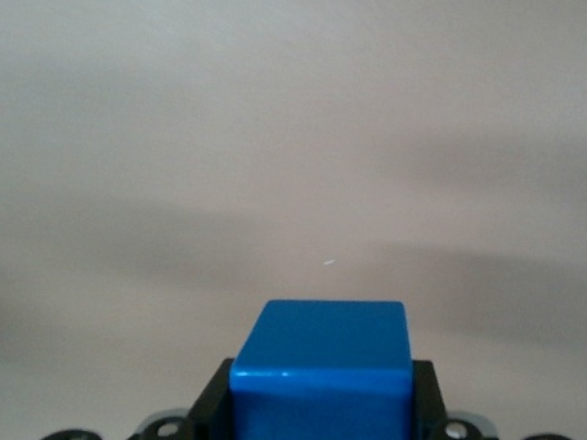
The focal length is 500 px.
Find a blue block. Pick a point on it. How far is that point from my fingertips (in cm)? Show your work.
Where the fingertips would meet: at (330, 387), depth ~ 16.4 cm
Blue block: at (322, 371), depth ~ 13.1 cm
Ahead = object depth - fingertip depth = 13.1 - 16.4 = -3.3 cm
Right of the fingertips ~ 0.0 cm
Down from the fingertips ~ -1.6 cm
Distance = sqrt(ahead**2 + right**2 + down**2) = sqrt((-3.3)**2 + 0.0**2 + (-1.6)**2) = 3.7 cm
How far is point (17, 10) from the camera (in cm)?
30.4
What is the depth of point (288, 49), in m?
0.298
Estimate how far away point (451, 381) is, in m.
0.346
